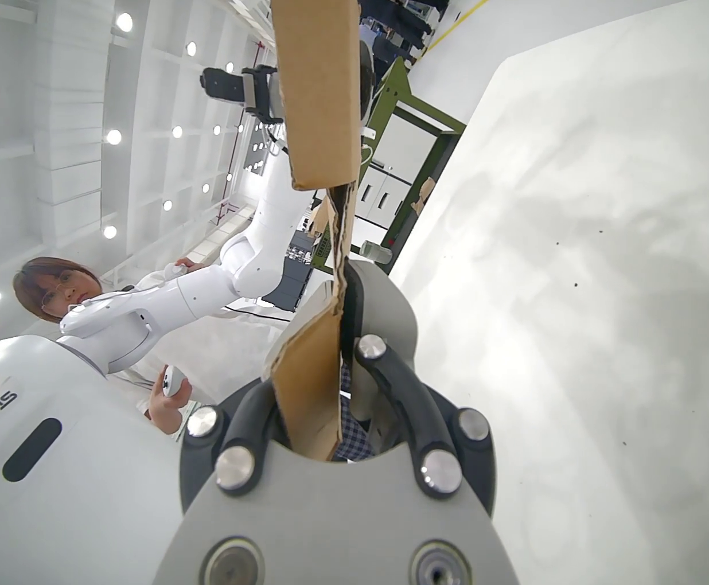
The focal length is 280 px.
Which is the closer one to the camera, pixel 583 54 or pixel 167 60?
pixel 583 54

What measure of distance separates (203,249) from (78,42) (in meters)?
3.80

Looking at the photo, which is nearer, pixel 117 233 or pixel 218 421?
pixel 218 421

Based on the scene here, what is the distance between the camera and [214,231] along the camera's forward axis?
5.95m

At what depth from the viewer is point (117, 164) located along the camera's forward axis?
353.3 centimetres

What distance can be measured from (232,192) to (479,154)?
22.091 ft

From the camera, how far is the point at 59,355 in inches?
13.21

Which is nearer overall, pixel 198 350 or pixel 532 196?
pixel 532 196

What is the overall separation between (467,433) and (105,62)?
4926 millimetres

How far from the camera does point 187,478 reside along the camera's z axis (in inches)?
2.32

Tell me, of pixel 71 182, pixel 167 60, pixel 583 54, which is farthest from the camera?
pixel 167 60

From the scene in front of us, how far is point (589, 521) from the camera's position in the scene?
175mm

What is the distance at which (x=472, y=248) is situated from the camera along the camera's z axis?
39.9 centimetres

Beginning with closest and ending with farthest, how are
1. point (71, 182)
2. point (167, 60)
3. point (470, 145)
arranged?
point (470, 145), point (71, 182), point (167, 60)

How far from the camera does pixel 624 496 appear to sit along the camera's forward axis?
16.1 cm

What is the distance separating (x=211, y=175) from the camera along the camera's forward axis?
5.52m

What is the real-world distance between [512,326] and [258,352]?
25.37 inches

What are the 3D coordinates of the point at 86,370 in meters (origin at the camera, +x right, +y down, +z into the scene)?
(-0.363, 0.107, 0.347)

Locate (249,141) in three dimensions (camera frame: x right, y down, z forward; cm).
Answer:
(-233.7, -331.5, 573.9)

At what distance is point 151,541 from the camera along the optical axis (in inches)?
11.35

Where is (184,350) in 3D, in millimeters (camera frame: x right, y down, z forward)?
(-465, 157, 732)

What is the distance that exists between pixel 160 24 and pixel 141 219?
2.82 m

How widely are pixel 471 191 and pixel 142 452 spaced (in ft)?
1.96
